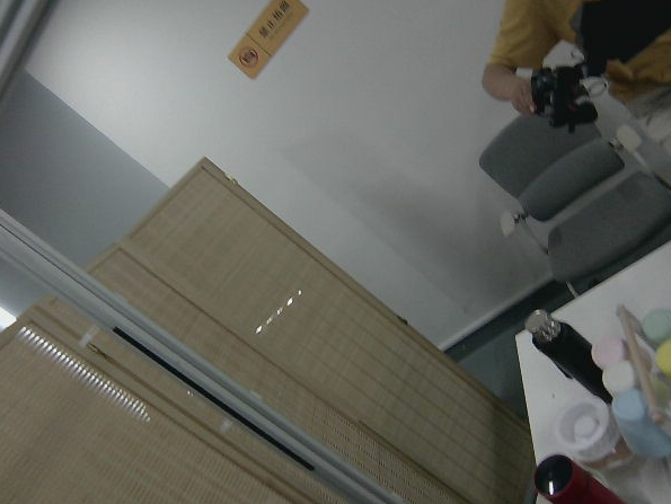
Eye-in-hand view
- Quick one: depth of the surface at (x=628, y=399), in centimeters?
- Looks like 78.5 centimeters.
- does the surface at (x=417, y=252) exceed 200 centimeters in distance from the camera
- yes
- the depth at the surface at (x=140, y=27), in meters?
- I'd estimate 2.228 meters.
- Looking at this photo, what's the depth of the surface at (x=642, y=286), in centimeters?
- Looks like 124.5 centimeters.
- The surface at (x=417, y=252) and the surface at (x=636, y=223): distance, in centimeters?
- Close to 108.5 centimeters.
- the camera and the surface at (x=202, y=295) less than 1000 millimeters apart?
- no
